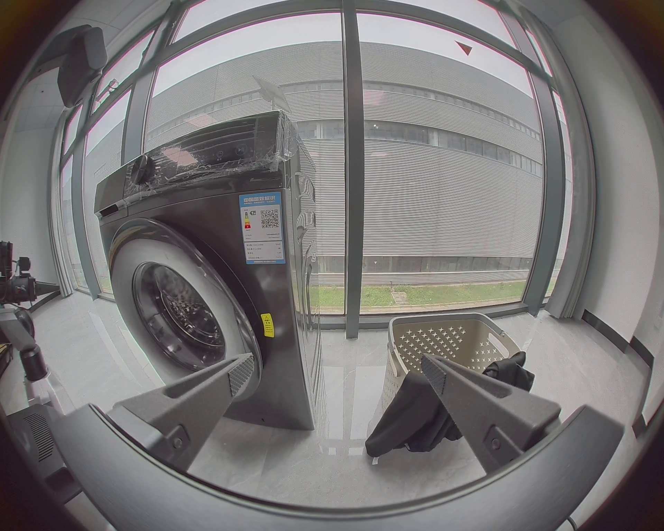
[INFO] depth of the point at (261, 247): 0.264 m
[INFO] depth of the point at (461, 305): 1.036 m
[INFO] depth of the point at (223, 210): 0.244 m
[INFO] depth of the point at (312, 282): 0.498 m
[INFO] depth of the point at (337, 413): 0.533 m
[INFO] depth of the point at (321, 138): 0.747 m
